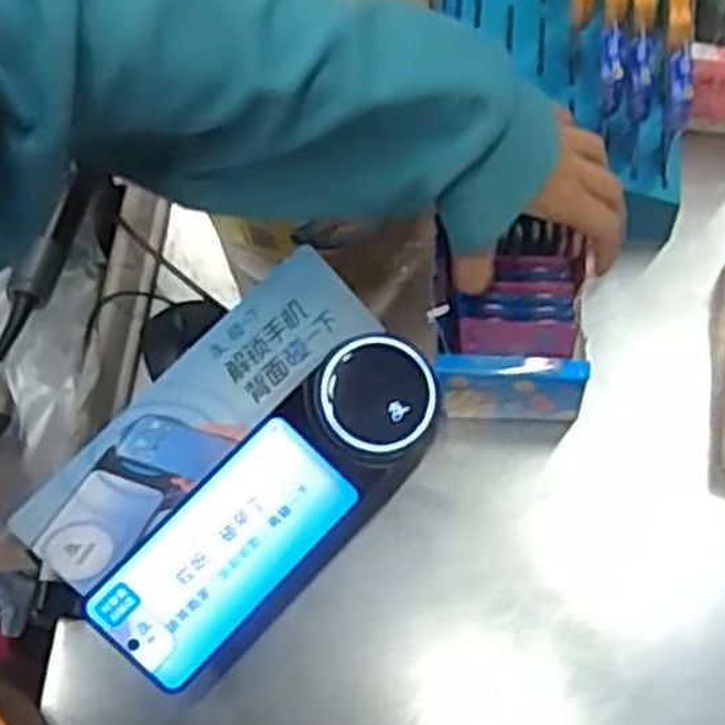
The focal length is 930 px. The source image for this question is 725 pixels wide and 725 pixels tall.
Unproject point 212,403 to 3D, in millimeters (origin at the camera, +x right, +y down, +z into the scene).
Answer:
(-86, 25, 546)

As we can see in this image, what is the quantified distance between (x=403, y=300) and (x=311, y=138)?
235mm

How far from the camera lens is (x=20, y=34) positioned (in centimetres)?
35.7

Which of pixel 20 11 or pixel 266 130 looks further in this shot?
pixel 266 130

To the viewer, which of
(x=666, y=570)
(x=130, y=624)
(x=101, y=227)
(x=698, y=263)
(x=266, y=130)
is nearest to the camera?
(x=266, y=130)

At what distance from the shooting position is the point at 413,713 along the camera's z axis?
1.726ft

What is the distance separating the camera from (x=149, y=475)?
0.530 meters

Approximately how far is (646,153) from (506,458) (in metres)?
0.218

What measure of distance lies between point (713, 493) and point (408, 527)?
196 mm

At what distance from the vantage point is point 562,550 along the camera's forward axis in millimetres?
559

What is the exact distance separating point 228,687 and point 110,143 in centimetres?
31.0

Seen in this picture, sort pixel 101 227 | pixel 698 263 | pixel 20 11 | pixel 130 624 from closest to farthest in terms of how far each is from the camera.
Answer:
1. pixel 20 11
2. pixel 130 624
3. pixel 698 263
4. pixel 101 227

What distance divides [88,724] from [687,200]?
20.56 inches

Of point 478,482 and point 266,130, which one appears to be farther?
point 478,482

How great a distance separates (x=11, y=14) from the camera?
35.5 centimetres

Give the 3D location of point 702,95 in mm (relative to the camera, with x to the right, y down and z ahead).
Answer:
(230, -178, 638)

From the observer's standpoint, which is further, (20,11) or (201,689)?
(201,689)

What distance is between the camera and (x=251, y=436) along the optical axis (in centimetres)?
53.8

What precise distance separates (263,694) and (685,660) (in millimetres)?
255

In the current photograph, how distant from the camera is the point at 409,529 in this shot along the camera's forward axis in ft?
1.884

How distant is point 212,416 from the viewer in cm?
54.3

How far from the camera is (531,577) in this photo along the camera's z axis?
55.3 centimetres

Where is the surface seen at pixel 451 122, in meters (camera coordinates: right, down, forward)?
(0.041, -0.106, 0.430)
